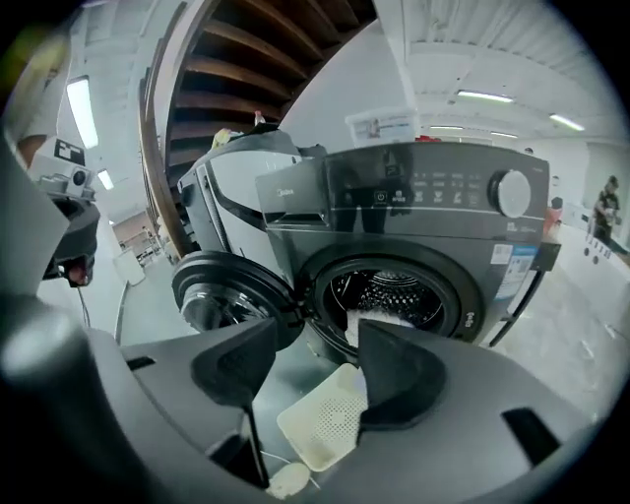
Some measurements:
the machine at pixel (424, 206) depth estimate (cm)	17.4
